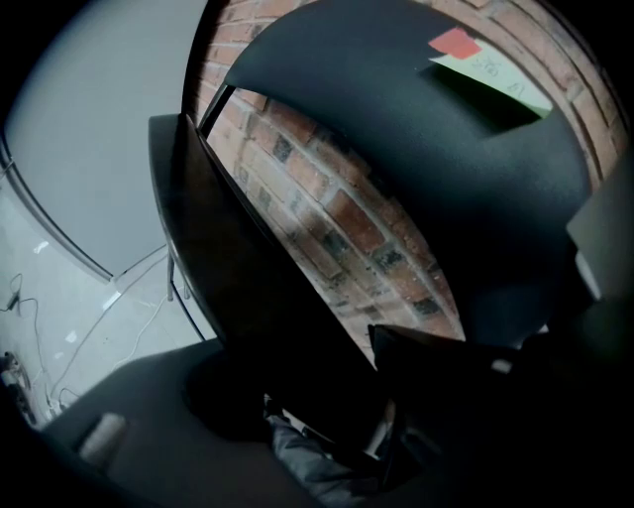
Operator: distance from camera to the backrest at pixel column 416, row 150 (mm)? Roughly is fine. Just the number.
Robot: 125
Operator: distance from camera to the point at column 374, row 142 (mm)? Roughly is fine. Just the number.
Robot: 145
Operator: distance from camera to the point at column 340, row 287 (mm)? Roughly is fine. Just the number.
Robot: 315
Operator: distance from camera to the point at column 295, row 182 (mm)? Roughly is fine. Just the number.
Robot: 241
